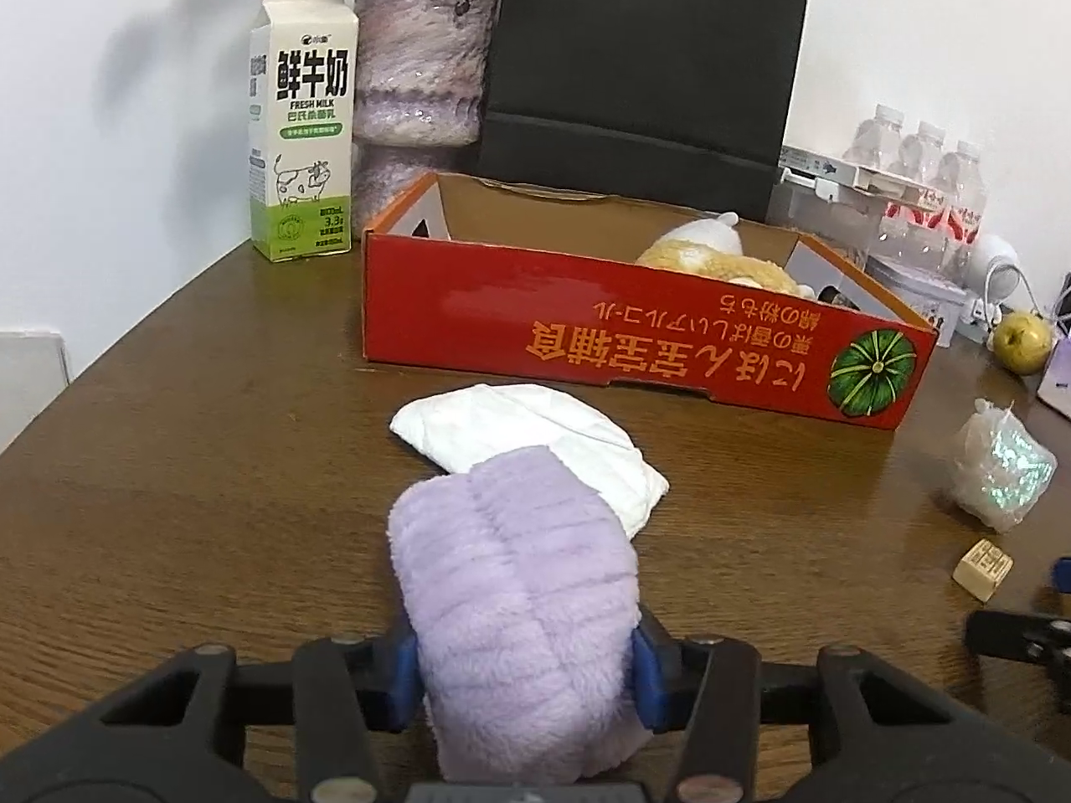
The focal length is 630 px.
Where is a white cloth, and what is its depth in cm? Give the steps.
Pixel: (465, 427)
Edges: (416, 400), (667, 490)
Size in pixels = √((667 - 416)² + (490 - 400)²) = 267 px
True size ≈ 11.3 cm
Distance from the camera = focal length × true size / size in pixels = 630 × 11.3 / 267 = 26.7 cm
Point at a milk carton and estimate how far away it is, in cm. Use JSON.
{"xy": [302, 45], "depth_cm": 37.1}
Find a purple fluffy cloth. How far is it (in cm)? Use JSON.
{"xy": [516, 567], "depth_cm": 12.8}
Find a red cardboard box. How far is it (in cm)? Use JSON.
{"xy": [483, 276], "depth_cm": 29.4}
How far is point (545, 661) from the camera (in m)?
0.114
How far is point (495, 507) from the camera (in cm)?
14.3
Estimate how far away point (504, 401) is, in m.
0.275
